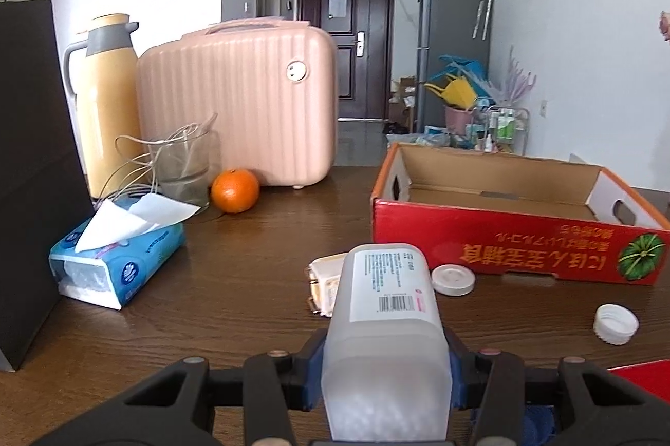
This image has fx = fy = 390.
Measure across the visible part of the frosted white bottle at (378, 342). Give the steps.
Real span ≈ 3.6 cm
Edges: (326, 342), (446, 342)
Span in pixels = 446 − 326 = 120 px
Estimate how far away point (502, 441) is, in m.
0.061
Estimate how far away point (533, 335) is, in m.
0.297
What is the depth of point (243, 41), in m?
0.430
